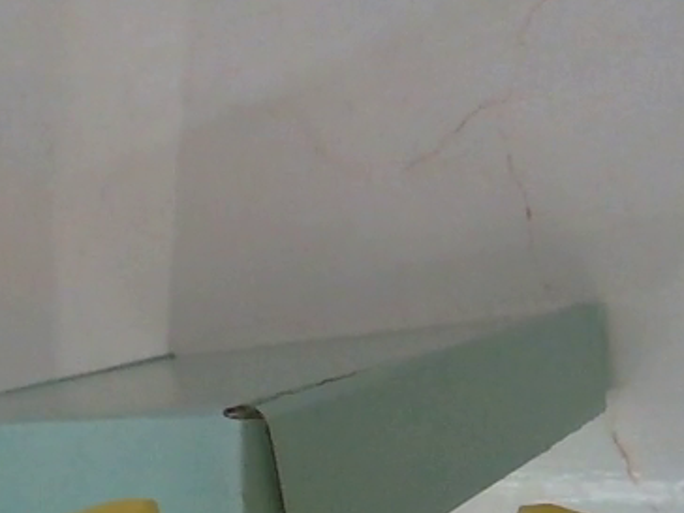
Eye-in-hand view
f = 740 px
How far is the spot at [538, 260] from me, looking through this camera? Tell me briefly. Relative to the camera, the spot at [538, 260] sits at a depth of 225mm.
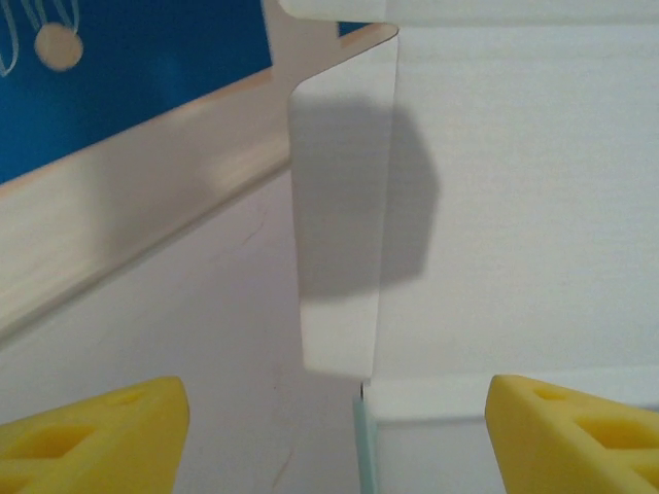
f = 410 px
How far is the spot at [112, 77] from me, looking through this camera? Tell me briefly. Relative to the camera, the spot at [112, 77] sits at a depth of 388mm.
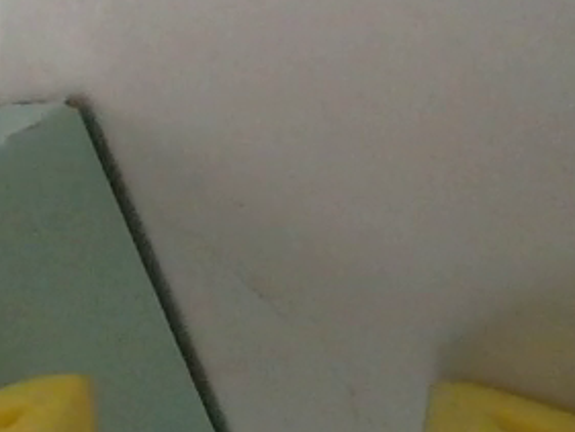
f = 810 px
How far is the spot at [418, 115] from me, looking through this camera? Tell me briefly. Relative to the camera, the spot at [418, 115] sits at a depth of 77mm.
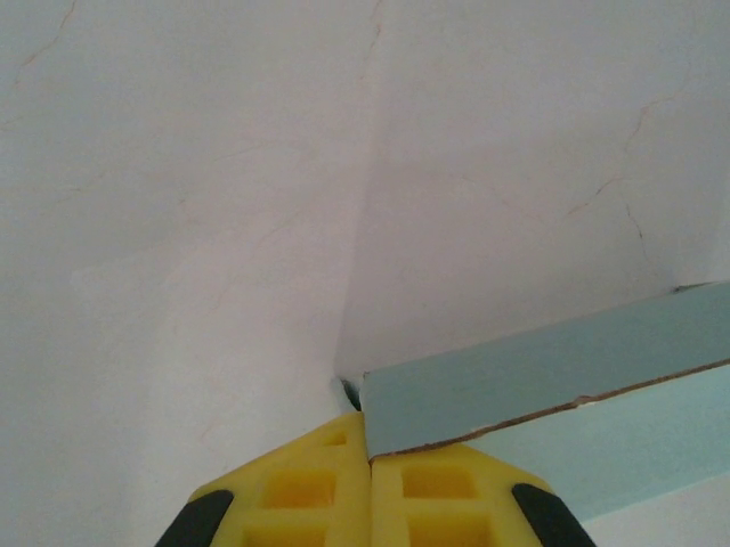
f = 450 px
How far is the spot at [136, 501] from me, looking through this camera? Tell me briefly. Relative to the camera, the spot at [136, 501] sits at a depth of 208mm.
